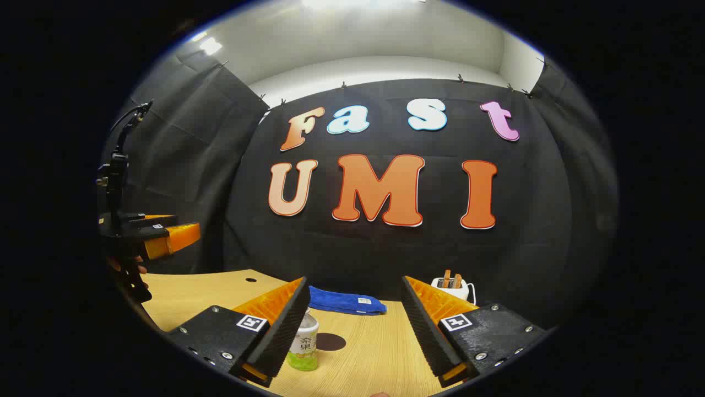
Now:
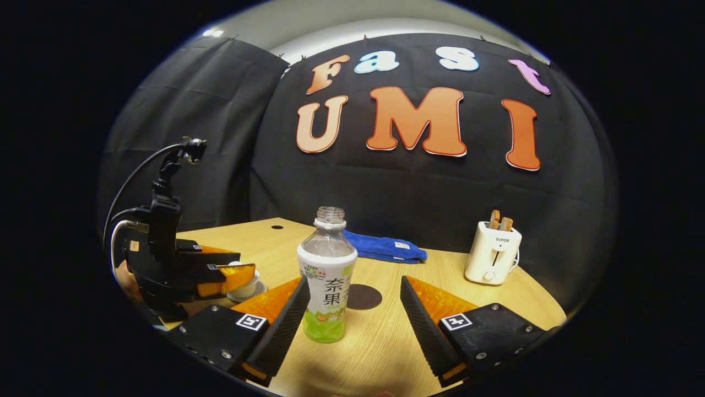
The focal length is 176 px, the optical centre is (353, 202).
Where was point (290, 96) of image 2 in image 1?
[266, 147]
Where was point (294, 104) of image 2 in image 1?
[269, 159]
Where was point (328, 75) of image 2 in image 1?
[302, 131]
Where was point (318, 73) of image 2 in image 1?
[293, 126]
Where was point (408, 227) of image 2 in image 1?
[370, 285]
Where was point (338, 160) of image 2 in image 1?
[307, 226]
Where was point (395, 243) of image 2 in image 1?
[358, 299]
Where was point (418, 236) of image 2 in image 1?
[379, 292]
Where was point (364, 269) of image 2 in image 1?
[330, 321]
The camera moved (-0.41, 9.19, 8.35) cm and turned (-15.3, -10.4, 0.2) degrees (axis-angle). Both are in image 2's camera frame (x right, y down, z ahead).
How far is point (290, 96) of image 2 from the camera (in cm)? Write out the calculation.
Same point in image 1: (266, 147)
Lens distortion: too large to triangulate
Depth by eye ~ 79.5 cm
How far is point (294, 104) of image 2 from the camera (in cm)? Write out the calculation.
Same point in image 1: (269, 159)
Lens distortion: too large to triangulate
Depth by eye ~ 76.6 cm
